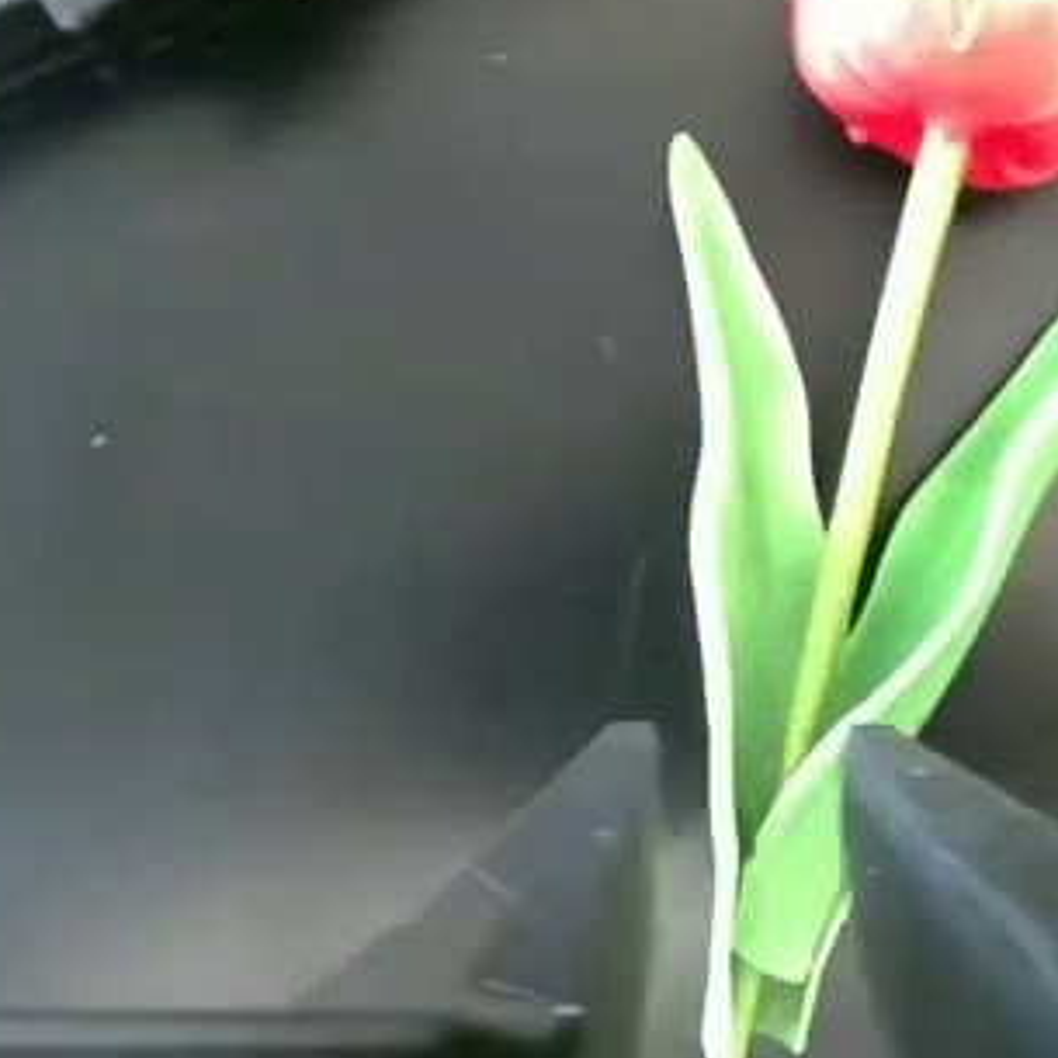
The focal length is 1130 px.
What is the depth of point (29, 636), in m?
0.148
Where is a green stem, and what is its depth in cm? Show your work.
Position in the image: (938, 168)
Endpoints: (784, 774), (948, 132)
Size in the image = sqrt((948 - 784)**2 + (774 - 132)**2) = 663 px
Physical size ~ 6.7 cm
Depth = focal length * physical size / size in the image = 1130 * 6.7 / 663 = 11.4 cm
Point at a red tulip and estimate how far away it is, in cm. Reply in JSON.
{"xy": [1000, 60], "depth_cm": 10.4}
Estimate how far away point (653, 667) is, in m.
0.139
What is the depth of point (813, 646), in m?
0.118
